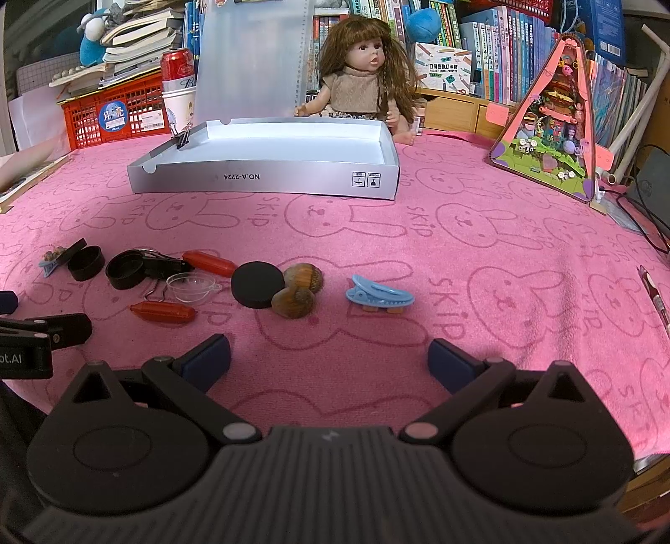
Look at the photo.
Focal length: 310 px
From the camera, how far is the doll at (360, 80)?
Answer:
0.456 meters
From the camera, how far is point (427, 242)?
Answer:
0.240 meters
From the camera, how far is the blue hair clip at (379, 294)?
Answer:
0.176 meters
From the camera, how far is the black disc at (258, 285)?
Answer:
0.182 meters
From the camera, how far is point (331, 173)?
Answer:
0.279 meters
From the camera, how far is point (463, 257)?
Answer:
0.225 meters
